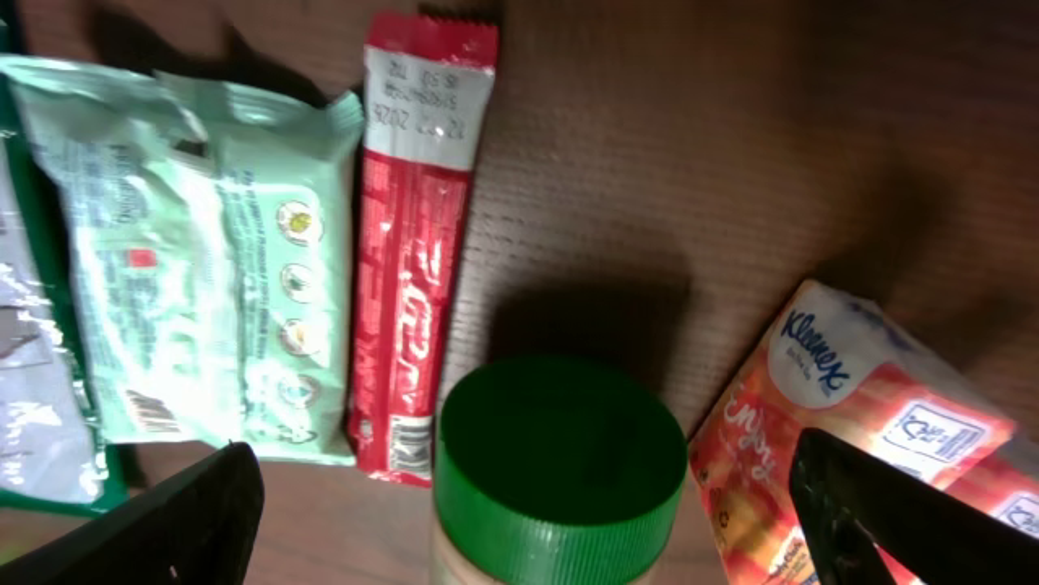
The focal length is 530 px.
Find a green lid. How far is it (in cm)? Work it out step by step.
Location: (560, 441)
Endpoints: (435, 470), (684, 470)
Size in the image = 684 - 435 = 249 px
Real size: about 6.1 cm
Depth = focal length * real size / size in the image = 530 * 6.1 / 249 = 13.0 cm
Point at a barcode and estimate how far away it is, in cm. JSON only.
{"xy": [409, 428], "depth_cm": 17.4}
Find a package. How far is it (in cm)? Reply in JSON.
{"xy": [431, 56], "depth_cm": 12.7}
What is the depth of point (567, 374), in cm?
15.9
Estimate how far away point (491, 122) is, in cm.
14.1
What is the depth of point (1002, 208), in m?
0.140
